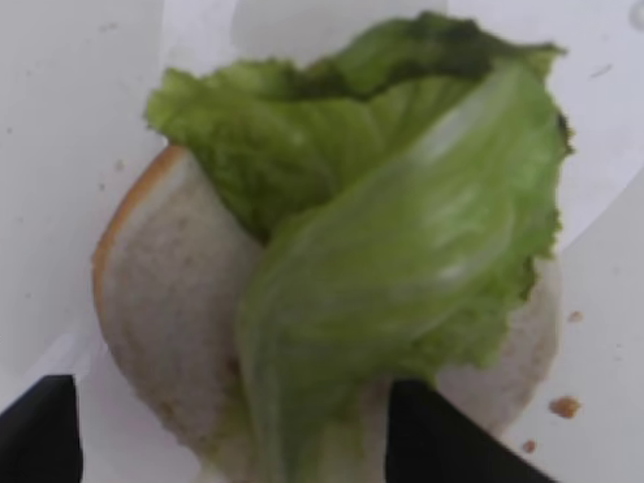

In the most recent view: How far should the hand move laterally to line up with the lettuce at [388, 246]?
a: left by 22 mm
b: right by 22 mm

b

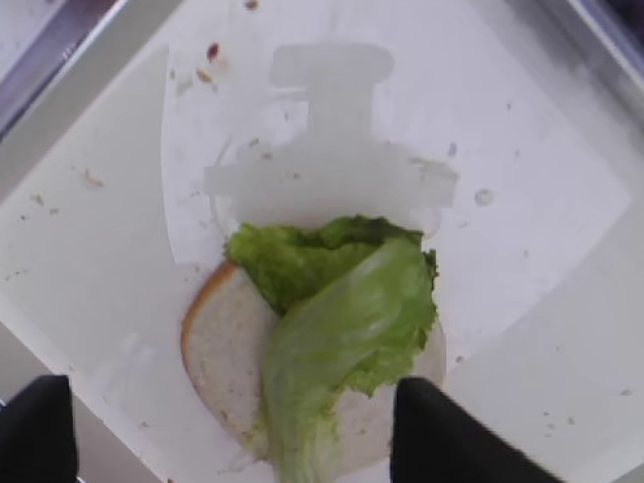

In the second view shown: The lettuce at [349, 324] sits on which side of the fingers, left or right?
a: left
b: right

b

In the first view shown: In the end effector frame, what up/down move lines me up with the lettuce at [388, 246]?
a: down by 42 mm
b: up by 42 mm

b

